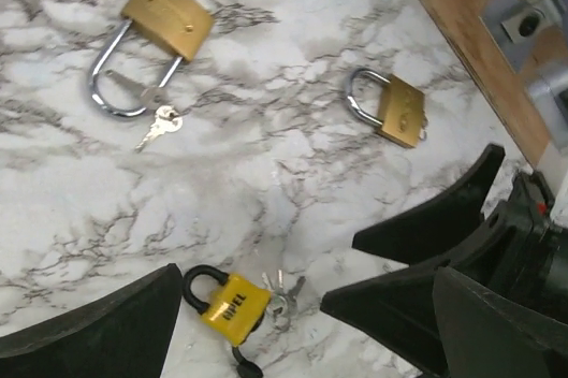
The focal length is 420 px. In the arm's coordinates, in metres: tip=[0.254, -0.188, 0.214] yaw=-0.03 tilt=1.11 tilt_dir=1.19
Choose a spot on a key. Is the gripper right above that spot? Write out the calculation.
Key: pixel (168, 120)
Going straight down, the gripper lands at: (165, 277)
Error right in the picture ~ -0.005 m
Error up in the picture ~ 0.120 m
Picture right, in the arm's axes = (cos(yaw), sin(yaw)) = (cos(-0.03), sin(-0.03)) = (1.000, -0.030)
Picture up, in the arm's axes = (-sin(yaw), cos(yaw)) = (0.030, 1.000)
Move = error right * picture right + error up * picture up = -0.005 * (1.000, -0.030) + 0.120 * (0.030, 1.000) = (-0.001, 0.120) m
Goal = tip + move = (0.254, -0.188) + (-0.001, 0.120) = (0.253, -0.068) m
Length of the move = sqrt((-0.001)**2 + 0.120**2) = 0.120 m
Lined up (within 0.02 m)? 0.120 >= 0.02, so no
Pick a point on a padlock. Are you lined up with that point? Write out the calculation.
Padlock: pixel (399, 120)
Going straight down, the gripper lands at: (165, 277)
Error right in the picture ~ 0.226 m
Error up in the picture ~ 0.164 m
Picture right, in the arm's axes = (cos(yaw), sin(yaw)) = (cos(-0.03), sin(-0.03)) = (1.000, -0.030)
Picture up, in the arm's axes = (-sin(yaw), cos(yaw)) = (0.030, 1.000)
Move = error right * picture right + error up * picture up = 0.226 * (1.000, -0.030) + 0.164 * (0.030, 1.000) = (0.231, 0.157) m
Goal = tip + move = (0.254, -0.188) + (0.231, 0.157) = (0.485, -0.031) m
Length of the move = sqrt(0.231**2 + 0.157**2) = 0.279 m
Lined up (within 0.02 m)? 0.279 >= 0.02, so no
